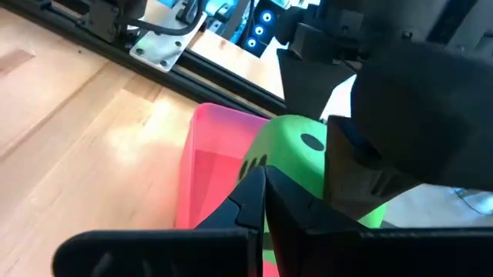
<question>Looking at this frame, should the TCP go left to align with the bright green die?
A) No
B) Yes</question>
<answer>A) No</answer>
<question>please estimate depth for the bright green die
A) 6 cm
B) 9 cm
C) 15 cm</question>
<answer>C) 15 cm</answer>
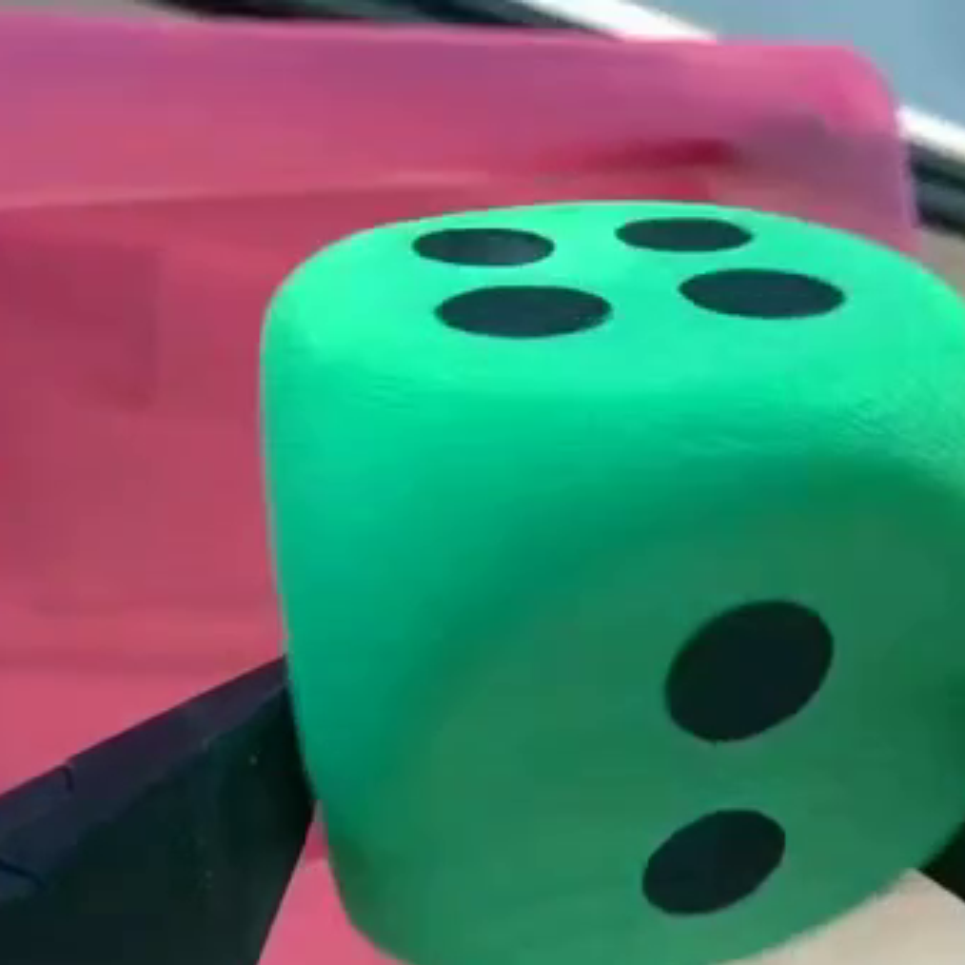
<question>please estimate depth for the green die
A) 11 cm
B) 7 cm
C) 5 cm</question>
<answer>B) 7 cm</answer>
